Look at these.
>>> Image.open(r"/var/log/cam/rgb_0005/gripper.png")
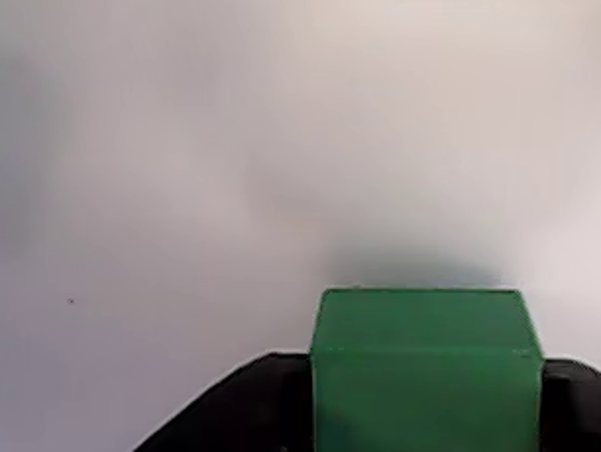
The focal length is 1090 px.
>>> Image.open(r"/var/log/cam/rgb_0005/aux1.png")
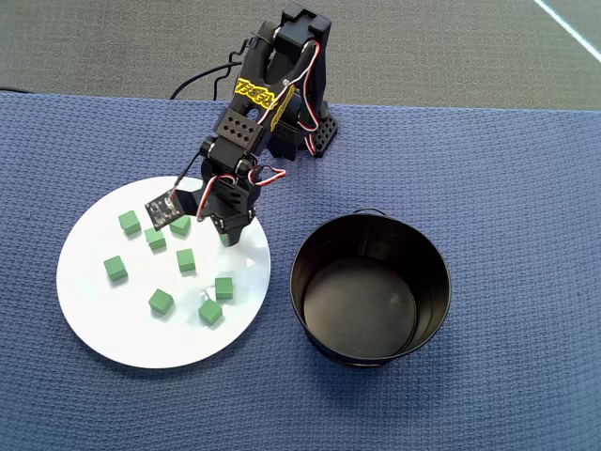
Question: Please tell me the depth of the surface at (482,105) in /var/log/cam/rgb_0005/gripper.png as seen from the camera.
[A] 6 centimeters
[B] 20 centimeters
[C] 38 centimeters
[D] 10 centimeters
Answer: D

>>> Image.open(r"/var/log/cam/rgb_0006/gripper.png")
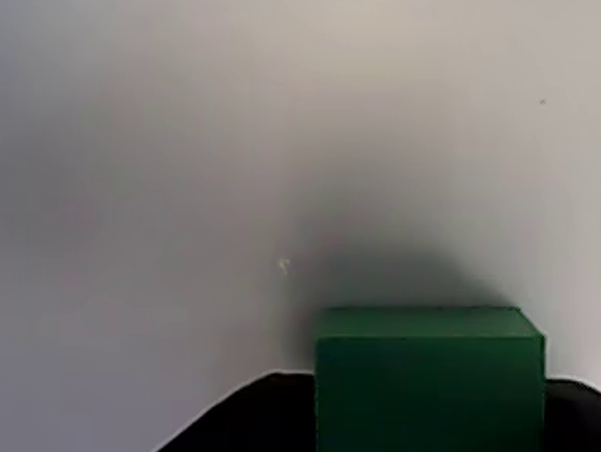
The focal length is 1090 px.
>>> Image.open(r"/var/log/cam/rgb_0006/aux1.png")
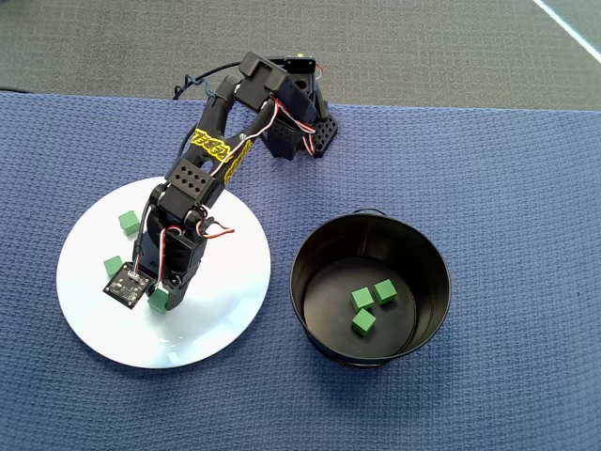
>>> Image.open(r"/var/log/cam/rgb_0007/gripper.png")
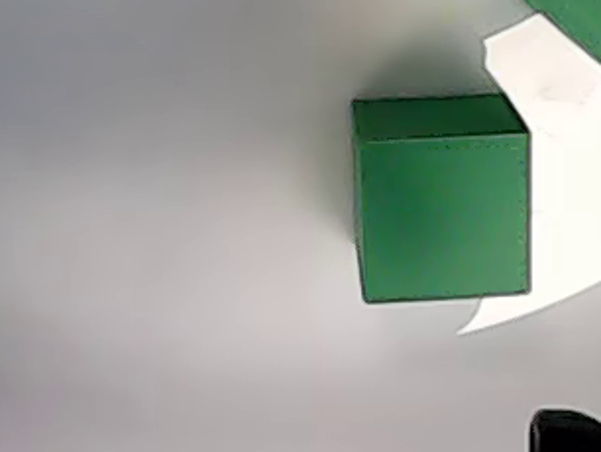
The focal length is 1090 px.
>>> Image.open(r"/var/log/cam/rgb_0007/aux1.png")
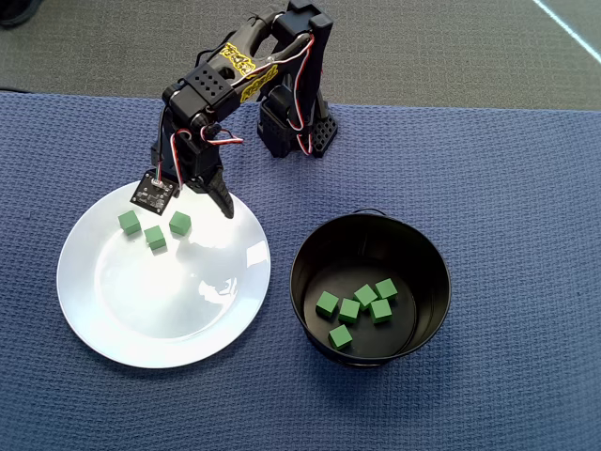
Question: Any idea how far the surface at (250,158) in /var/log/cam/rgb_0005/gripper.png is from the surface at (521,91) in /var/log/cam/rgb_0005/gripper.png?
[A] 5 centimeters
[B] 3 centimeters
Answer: B

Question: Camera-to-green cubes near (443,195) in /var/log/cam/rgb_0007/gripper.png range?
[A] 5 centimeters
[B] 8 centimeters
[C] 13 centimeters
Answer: C

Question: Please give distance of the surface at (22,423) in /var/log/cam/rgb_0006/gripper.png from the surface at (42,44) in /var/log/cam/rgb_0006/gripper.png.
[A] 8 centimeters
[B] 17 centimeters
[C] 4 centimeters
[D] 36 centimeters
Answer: C

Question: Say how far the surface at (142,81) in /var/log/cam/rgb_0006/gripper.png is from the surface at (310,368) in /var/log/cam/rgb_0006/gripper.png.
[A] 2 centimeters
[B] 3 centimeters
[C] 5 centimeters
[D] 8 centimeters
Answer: B

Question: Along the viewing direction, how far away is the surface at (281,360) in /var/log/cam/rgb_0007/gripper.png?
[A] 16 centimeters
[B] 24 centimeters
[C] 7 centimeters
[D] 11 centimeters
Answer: A

